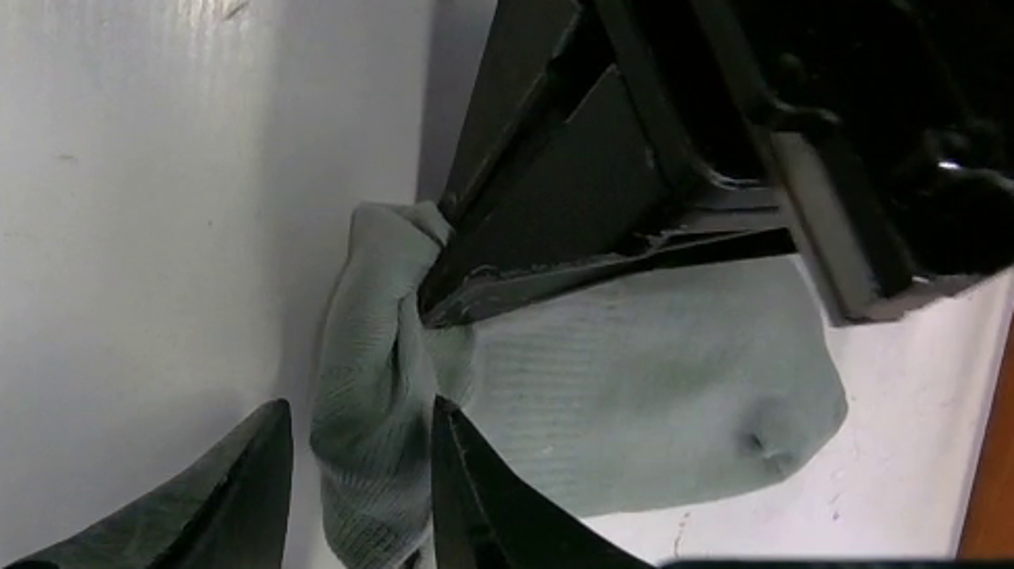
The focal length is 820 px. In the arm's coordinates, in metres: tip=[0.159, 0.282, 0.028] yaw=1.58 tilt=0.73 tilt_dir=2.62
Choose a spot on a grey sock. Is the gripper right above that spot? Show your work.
Grey sock: at (669, 386)
Spot straight below the gripper: (349, 414)
Error right in the picture ≈ 0.079 m
Error up in the picture ≈ -0.007 m (as if seen from straight overhead; perspective puts the point's pixel above the landing spot)
Picture right, in the arm's axes = (cos(yaw), sin(yaw)) = (cos(1.58), sin(1.58)) = (-0.009, 1.000)
Picture up, in the arm's axes = (-sin(yaw), cos(yaw)) = (-1.000, -0.009)
Move = error right · picture right + error up · picture up = 0.079 · (-0.009, 1.000) + (-0.007) · (-1.000, -0.009) = (0.006, 0.079) m
Goal = tip + move = (0.159, 0.282) + (0.006, 0.079) = (0.165, 0.361) m
Distance to move = √(0.006² + 0.079²) = 0.079 m
Lined up (within 0.02 m)? 0.079 ≥ 0.02, so no
